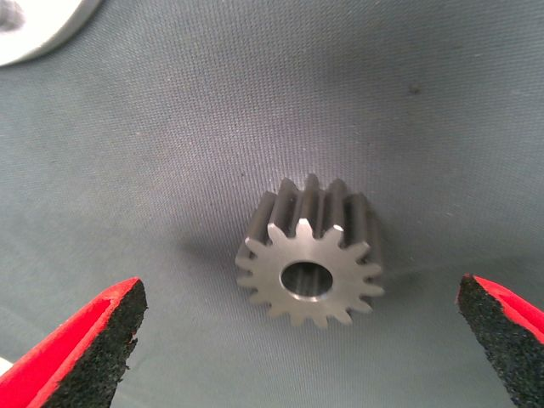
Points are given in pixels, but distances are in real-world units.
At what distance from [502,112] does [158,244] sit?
12.0 centimetres

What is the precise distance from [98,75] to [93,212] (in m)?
0.053

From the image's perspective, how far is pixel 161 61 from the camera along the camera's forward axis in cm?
9.0

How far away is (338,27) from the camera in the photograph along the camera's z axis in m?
0.079

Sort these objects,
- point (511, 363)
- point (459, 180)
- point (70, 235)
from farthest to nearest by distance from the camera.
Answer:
point (70, 235), point (459, 180), point (511, 363)

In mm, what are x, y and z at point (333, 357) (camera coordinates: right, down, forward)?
(27, 68, 151)

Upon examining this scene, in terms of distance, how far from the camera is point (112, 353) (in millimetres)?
76

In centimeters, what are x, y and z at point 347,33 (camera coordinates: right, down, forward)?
(1.8, -4.3, 7.9)

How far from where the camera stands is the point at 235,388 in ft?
0.588

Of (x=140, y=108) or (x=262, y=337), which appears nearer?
(x=140, y=108)

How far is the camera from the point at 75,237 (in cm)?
13.4

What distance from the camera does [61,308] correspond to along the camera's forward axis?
16.5 cm

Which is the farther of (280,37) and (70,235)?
(70,235)

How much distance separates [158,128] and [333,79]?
5.5cm

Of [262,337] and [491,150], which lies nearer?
[491,150]

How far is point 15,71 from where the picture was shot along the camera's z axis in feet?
0.322

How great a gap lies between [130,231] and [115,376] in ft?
0.203

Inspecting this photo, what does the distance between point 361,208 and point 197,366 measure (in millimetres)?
133

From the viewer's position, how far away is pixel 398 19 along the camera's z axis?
2.99 inches

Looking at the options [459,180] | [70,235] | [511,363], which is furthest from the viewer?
[70,235]

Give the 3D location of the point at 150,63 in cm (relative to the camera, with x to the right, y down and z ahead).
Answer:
(-3.4, -4.1, 9.1)

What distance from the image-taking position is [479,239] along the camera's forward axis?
104mm

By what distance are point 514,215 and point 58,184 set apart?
0.507 feet
